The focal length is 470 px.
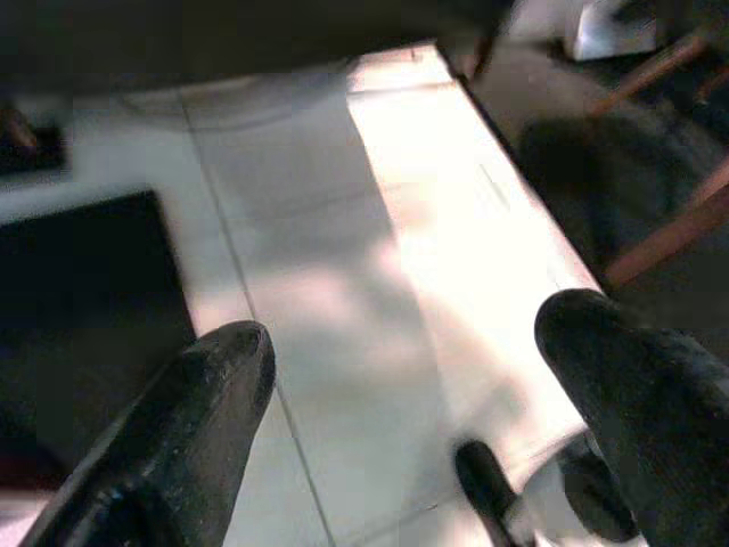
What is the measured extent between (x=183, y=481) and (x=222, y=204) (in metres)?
0.823

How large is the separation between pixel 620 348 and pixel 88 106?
41.74 inches

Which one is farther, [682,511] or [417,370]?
[417,370]

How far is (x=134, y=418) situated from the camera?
0.203 ft

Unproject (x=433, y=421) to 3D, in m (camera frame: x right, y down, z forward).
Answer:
(0.100, 0.235, 0.733)

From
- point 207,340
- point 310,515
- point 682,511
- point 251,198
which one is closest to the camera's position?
point 682,511

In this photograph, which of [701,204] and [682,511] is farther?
[701,204]

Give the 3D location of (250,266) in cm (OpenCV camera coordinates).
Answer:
(-20.8, -1.1, 79.9)

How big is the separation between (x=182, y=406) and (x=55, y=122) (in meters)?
1.039

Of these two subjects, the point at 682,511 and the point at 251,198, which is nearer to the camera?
the point at 682,511

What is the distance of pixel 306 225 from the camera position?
0.838 metres

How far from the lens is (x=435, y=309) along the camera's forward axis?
2.647ft

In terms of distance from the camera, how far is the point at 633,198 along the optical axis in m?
1.350

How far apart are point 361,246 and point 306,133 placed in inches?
10.37

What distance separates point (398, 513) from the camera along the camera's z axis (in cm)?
67.0

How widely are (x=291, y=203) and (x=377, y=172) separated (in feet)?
0.583

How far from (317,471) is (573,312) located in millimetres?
660

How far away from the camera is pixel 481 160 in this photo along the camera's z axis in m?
0.931

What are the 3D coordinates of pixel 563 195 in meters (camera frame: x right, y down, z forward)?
(0.548, -0.220, 1.311)

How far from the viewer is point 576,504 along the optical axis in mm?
417

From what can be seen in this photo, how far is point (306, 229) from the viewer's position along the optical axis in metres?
0.835

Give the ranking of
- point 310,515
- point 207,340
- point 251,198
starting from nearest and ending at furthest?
1. point 207,340
2. point 310,515
3. point 251,198

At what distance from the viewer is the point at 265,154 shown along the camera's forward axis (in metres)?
0.883
